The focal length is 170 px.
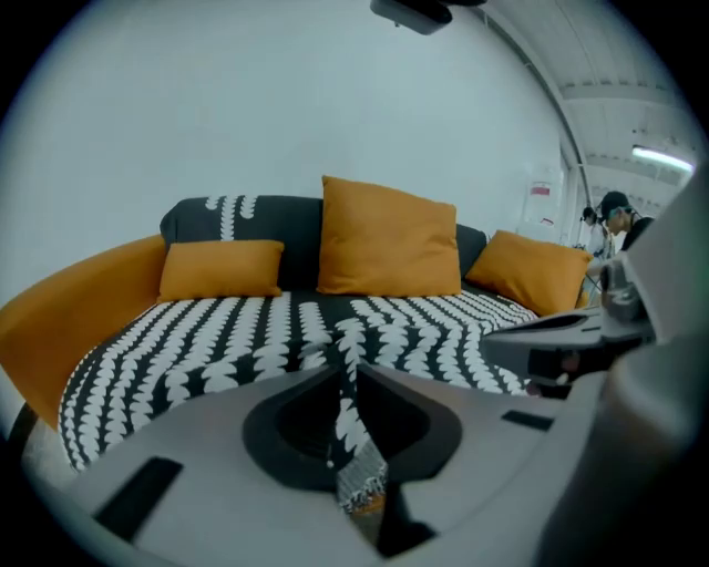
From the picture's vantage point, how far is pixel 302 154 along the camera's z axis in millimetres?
490

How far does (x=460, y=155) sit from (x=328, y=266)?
860 mm

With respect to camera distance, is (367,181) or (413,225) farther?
(367,181)

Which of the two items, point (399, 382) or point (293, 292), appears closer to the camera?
point (399, 382)

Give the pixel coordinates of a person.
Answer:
(616, 215)

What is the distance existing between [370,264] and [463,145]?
83.6cm

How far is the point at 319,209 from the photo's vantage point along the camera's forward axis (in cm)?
50.8

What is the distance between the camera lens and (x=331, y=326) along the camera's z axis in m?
0.308

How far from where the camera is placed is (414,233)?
1.540 feet

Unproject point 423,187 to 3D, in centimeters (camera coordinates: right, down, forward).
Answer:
(31.3, -43.4, 66.3)

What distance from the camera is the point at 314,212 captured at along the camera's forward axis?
0.503m

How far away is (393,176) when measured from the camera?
24.05 inches

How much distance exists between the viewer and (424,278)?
1.582ft

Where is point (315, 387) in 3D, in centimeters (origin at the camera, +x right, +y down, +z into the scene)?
(-2.0, 5.3, 7.7)

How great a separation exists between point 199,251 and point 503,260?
1092 mm

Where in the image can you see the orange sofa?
(79, 321)

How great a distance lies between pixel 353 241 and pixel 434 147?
0.638 metres

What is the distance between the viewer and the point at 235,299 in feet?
1.189

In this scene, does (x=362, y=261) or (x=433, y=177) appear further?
(x=433, y=177)
